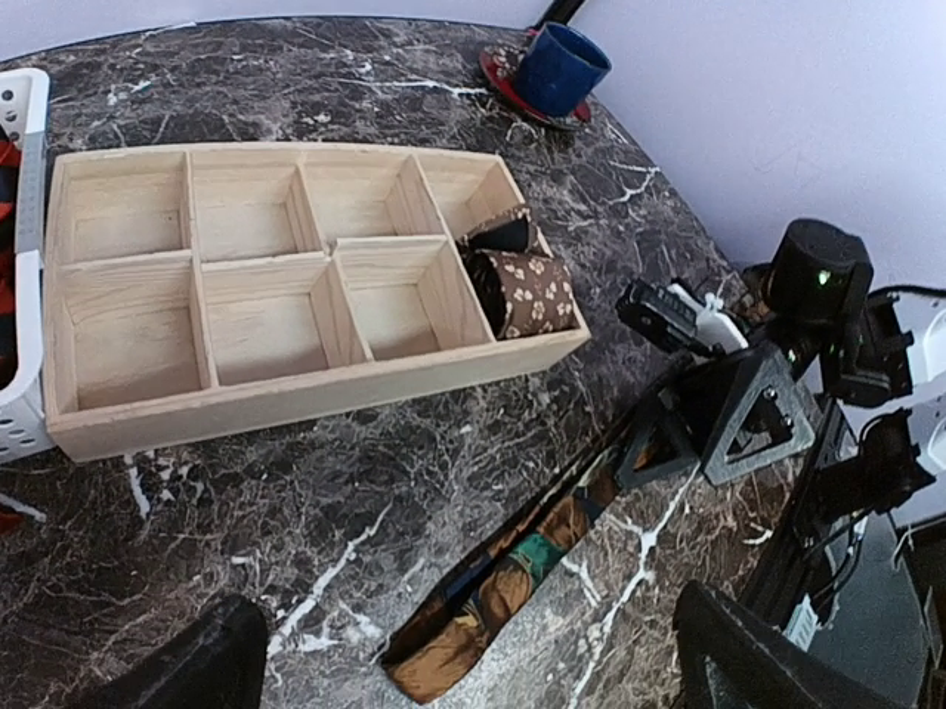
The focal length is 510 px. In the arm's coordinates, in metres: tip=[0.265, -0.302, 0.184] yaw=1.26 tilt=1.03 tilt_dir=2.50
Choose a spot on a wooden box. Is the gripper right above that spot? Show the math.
Wooden box: at (247, 287)
Spot straight below the gripper: (311, 620)
Offset right in the image: about -0.060 m
Offset up in the image: about 0.169 m
Image right, in the arm's axes = (cos(yaw), sin(yaw)) = (cos(1.26), sin(1.26)) = (0.306, 0.952)
Image up, in the arm's axes = (-sin(yaw), cos(yaw)) = (-0.952, 0.306)
Move = offset right * image right + offset up * image up = -0.060 * (0.306, 0.952) + 0.169 * (-0.952, 0.306) = (-0.179, -0.005) m
New position = tip + move = (0.265, -0.302) + (-0.179, -0.005) = (0.086, -0.307) m
Distance to move = sqrt((-0.179)^2 + (-0.005)^2) = 0.179 m
Lined up (within 0.02 m)? 0.179 >= 0.02, so no
